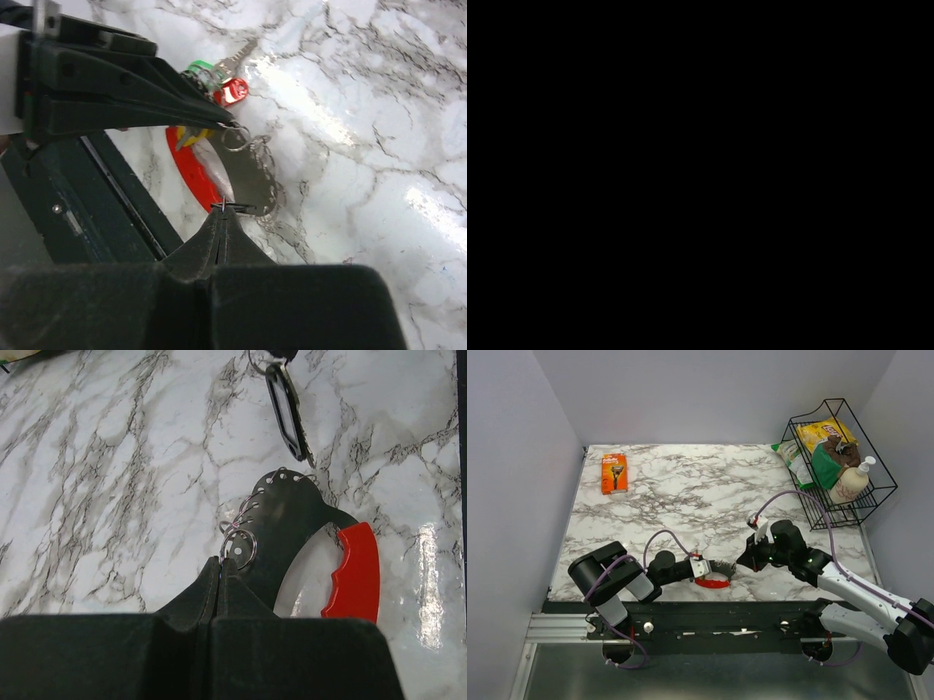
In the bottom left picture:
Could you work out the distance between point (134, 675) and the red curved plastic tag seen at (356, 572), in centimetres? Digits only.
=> 15.2
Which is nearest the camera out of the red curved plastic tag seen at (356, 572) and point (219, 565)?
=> point (219, 565)
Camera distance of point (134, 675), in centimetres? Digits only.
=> 3.1
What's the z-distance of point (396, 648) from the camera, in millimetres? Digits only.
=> 148
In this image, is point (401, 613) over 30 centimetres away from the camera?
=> No
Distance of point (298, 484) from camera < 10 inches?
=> Yes
